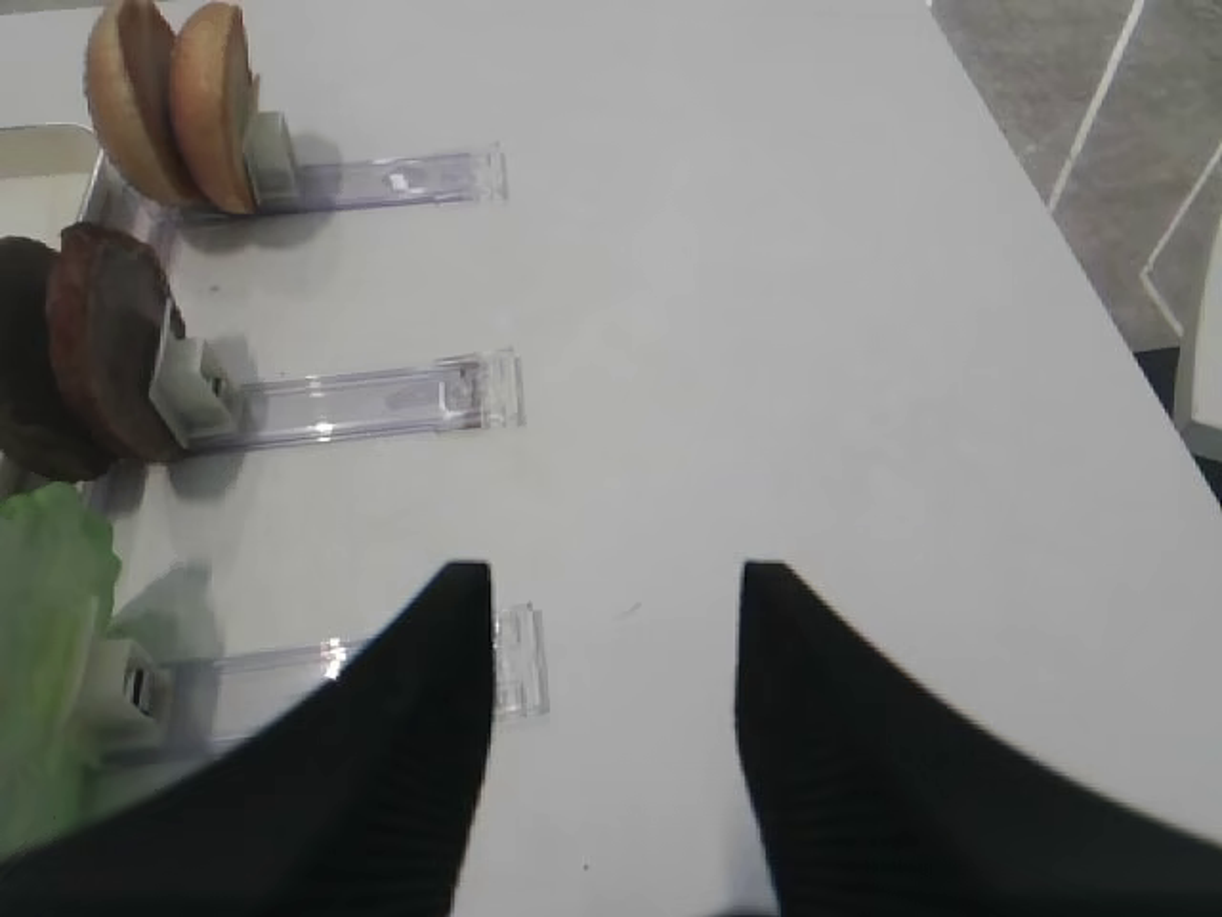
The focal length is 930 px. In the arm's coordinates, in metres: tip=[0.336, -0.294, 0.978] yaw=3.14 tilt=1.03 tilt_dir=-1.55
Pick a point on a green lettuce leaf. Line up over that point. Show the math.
Green lettuce leaf: at (39, 633)
Spot straight below the gripper: below the picture
Offset right in the picture ≈ -0.168 m
Offset up in the picture ≈ 0.072 m
Picture right, in the arm's axes = (cos(yaw), sin(yaw)) = (cos(3.14), sin(3.14)) = (-1.000, 0.002)
Picture up, in the arm's axes = (-sin(yaw), cos(yaw)) = (-0.002, -1.000)
Move = offset right × picture right + offset up × picture up = -0.168 × (-1.000, 0.002) + 0.072 × (-0.002, -1.000) = (0.168, -0.072) m
New position = tip + move = (0.336, -0.294) + (0.168, -0.072) = (0.504, -0.366) m
Length of the move = √(0.168² + (-0.072)²) = 0.183 m
Lined up before moving (within 0.02 m)? 0.183 ≥ 0.02, so no
